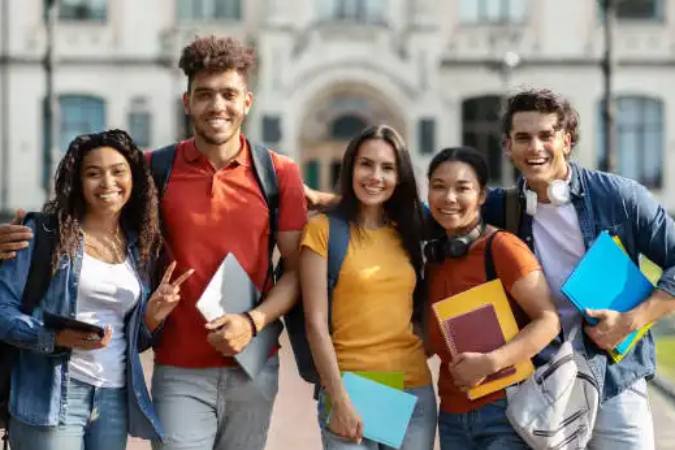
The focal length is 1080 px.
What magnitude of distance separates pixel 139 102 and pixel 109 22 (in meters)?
2.49

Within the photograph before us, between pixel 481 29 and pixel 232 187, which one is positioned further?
pixel 481 29

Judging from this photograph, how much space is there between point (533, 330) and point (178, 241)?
4.70ft

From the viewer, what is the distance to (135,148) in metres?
4.20

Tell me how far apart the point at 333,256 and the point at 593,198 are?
39.9 inches

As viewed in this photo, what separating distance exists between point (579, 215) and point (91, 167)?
1.85m

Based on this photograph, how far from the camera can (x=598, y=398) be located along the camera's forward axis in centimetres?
391

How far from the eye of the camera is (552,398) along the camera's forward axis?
3.87 m

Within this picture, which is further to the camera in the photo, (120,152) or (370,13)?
(370,13)

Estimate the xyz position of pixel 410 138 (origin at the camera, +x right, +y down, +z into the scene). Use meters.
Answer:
(2.08, -2.47, 30.81)

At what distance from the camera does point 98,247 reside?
163 inches

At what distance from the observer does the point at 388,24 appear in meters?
31.3

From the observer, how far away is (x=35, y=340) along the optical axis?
3.84 meters

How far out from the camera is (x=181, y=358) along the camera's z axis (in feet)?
13.9

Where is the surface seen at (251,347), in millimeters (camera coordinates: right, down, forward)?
(-338, 484, 4248)

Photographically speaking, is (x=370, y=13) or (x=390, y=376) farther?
(x=370, y=13)

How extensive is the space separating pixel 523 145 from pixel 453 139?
27487 millimetres

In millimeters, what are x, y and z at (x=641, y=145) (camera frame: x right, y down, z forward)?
(9019, -2370, 31941)

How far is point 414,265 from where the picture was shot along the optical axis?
418 centimetres

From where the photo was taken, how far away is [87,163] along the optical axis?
4082 mm

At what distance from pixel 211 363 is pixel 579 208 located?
5.07 feet
